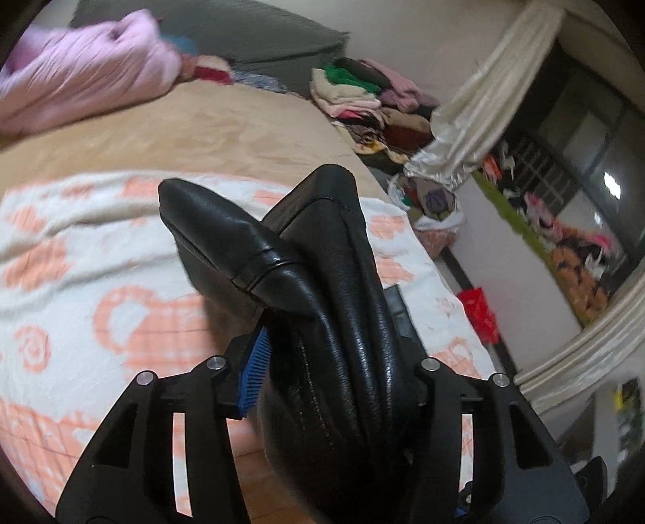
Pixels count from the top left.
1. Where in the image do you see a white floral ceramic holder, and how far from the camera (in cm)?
No white floral ceramic holder visible.
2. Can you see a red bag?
Yep.
